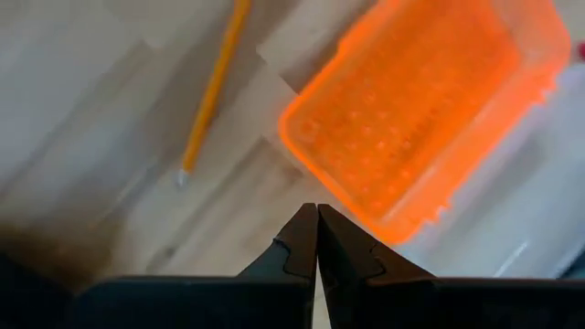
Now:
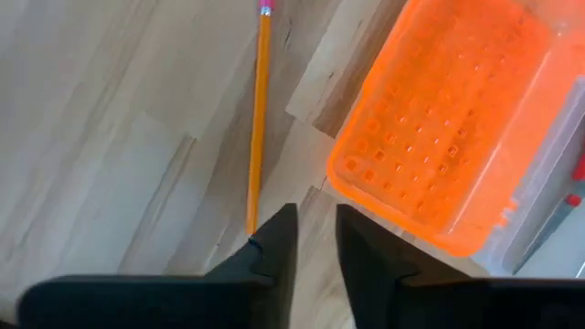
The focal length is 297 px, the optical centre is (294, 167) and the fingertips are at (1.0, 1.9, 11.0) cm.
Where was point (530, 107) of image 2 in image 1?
[486, 122]
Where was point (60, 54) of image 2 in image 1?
out of view
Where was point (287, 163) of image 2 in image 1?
[243, 106]
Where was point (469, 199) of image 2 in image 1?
[410, 193]
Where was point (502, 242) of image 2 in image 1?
[429, 236]
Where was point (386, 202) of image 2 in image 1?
[333, 176]
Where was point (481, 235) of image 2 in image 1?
[412, 228]
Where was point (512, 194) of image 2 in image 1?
[449, 194]
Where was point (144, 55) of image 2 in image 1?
out of view
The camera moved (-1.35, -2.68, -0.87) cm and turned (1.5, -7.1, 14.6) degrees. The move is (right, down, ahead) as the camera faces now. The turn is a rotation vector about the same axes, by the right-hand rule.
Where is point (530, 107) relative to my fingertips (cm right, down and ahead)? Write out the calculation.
In image 1: (486, 122)
Lens distortion: small
Corrected for the turn = (486, 122) rotated by (-1.5, 7.1, -14.6) degrees = (522, 70)
Disparity in y = 70 - 107 = -37 px
Pixels from centre = 70 - 167 = -97 px
Depth = (focal length * move down - pixels from centre * move ahead) / disparity = (297 * (-2.68) - (-97) * (-0.87)) / (-37) = (-795.96 - 84.39) / (-37) = -880.35 / (-37) = 23.8 cm
Right of the camera: about 19.2 cm
Down from the camera: about -4.9 cm
Offset = (right, down, depth) - fingertips = (19.2, -4.9, 23.8) - (1.0, 1.9, 11.0) = (18.2, -6.8, 12.8) cm
Between the fingers? no
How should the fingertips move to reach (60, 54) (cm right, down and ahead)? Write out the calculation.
In image 1: out of view, so can't triangulate
Depth: about 19.3 cm
Right of the camera: about -15.4 cm
Down from the camera: about -7.5 cm
Offset = (right, down, depth) - fingertips = (-15.4, -7.5, 19.3) - (1.0, 1.9, 11.0) = (-16.4, -9.4, 8.3) cm
Between the fingers? no
